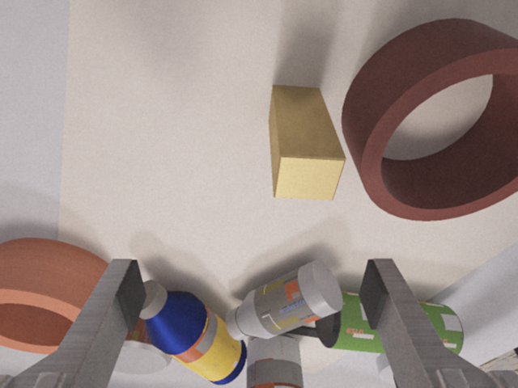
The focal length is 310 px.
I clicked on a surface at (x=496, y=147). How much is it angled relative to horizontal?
Approx. 90°
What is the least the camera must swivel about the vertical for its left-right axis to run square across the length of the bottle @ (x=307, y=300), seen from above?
Approx. 50°
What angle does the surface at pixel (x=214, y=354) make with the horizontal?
Approx. 45°
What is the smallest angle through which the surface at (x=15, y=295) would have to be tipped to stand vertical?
Approx. 90°
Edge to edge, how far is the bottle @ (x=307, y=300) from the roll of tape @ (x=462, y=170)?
Approx. 97 mm
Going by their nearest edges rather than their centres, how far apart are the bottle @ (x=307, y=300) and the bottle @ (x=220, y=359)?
Approx. 11 mm
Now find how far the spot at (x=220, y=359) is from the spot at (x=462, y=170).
Approx. 270 mm
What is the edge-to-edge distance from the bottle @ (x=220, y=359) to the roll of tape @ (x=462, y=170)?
Approx. 191 mm
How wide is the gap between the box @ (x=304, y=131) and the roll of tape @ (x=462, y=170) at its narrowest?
Approx. 16 mm
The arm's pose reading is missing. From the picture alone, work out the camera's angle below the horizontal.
Approx. 49°
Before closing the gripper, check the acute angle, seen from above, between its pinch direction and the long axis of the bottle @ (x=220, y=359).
Approx. 65°
